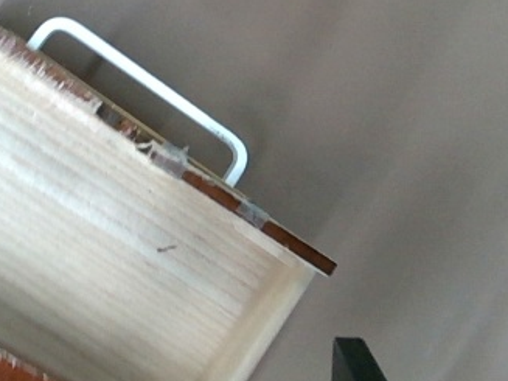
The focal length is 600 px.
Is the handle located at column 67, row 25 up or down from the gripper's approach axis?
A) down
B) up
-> B
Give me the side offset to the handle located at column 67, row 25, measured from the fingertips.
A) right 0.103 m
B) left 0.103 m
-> B
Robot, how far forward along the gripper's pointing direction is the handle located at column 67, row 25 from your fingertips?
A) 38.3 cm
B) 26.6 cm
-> A
